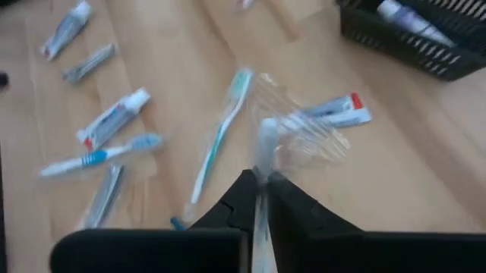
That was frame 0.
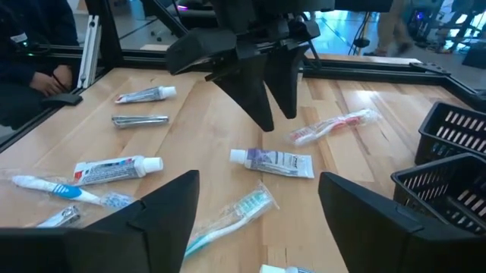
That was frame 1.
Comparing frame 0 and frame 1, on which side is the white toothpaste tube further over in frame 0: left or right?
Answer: Left
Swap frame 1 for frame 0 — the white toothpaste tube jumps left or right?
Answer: Left
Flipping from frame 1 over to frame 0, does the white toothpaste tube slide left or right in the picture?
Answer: Left
